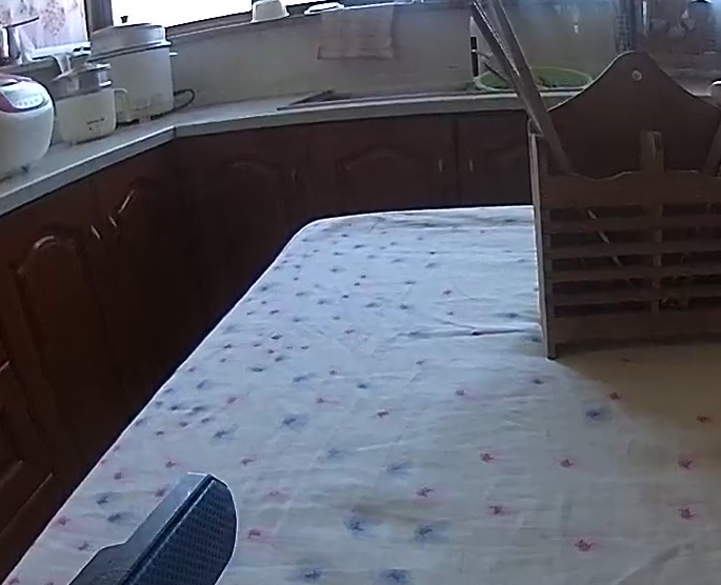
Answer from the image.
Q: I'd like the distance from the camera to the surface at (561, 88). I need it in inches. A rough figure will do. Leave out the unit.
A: 57
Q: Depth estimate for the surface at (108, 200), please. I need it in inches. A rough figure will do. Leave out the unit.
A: 52
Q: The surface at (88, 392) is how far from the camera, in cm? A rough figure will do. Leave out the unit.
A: 125
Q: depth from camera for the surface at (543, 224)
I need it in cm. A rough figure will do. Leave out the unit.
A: 36
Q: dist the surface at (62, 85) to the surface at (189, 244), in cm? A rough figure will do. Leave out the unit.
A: 55
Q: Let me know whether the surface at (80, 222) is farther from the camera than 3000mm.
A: No.
